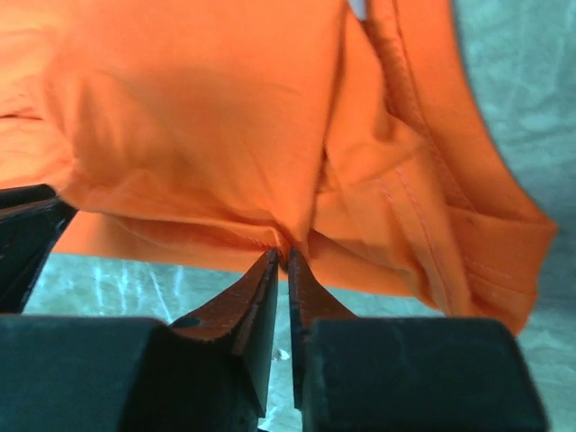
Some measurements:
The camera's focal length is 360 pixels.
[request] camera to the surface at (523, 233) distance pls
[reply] Its depth is about 0.117 meters.
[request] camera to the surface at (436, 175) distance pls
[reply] Its depth is about 0.117 meters.
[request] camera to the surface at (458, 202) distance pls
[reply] Its depth is about 0.128 meters.
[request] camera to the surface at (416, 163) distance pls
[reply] Its depth is about 0.113 meters.
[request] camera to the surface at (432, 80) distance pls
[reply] Its depth is about 0.122 meters.
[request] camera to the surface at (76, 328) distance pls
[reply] Its depth is about 0.034 meters.
